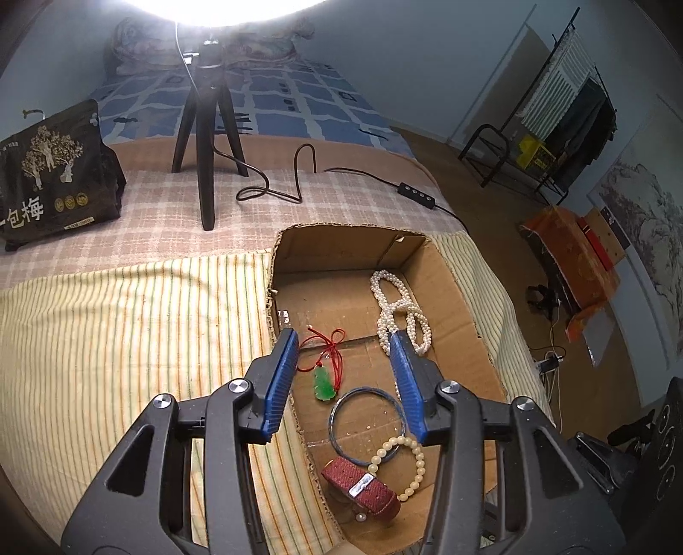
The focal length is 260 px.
[request] Which would the camera see as farther away: the black tripod seen at (205, 170) or point (170, 87)? Tell me briefly.
[reply] Farther: point (170, 87)
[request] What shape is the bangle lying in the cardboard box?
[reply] Round, like a ring
[request] I want to know how far the shallow cardboard box seen at (349, 232) is from the camera. Use millimetres. Tell me briefly.
[reply] Roughly 240 millimeters.
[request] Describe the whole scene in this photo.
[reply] A gripper with two dark arms reaches over an open cardboard box holding several pieces of jewellery, set on striped cloth. Behind it are a lit lamp on a tripod, a black printed bag and a bed with patterned bedding. Clothes hang on a rack to the right, near a wall with a large picture.
[request] Estimate how far from the lens point (474, 63) is. Use millimetres. Tell me briefly.
[reply] 1238 millimeters.
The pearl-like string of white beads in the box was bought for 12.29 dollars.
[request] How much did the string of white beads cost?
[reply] The string of white beads cost 12.29 dollars.
[request] Find the depth of the red watch strap seen at (358, 484). Use millimetres. Tell me briefly.
[reply] Depth: 119 millimeters.
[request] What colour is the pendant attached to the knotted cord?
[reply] Green
